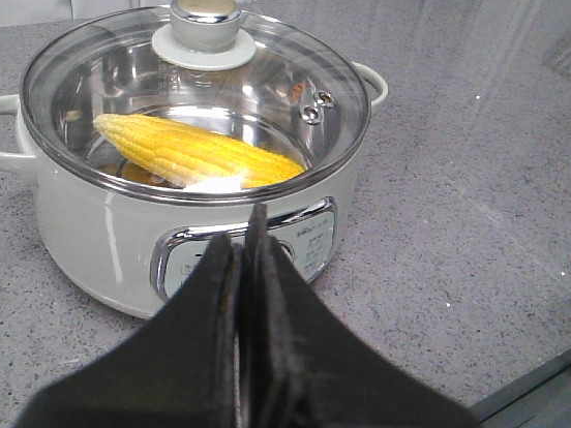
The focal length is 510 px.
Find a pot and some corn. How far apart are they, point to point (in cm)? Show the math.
Pot: at (203, 63), depth: about 32.4 cm
Corn: at (182, 153), depth: about 37.7 cm
Gap across the image: about 6.1 cm
Depth gap = 37.7 - 32.4 = 5.3 cm
Distance = sqrt(gap across the image^2 + depth gap^2) = sqrt(6.1^2 + 5.3^2) = 8.1 cm
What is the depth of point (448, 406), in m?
0.057
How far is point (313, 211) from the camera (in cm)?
30.6
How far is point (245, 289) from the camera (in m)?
0.114
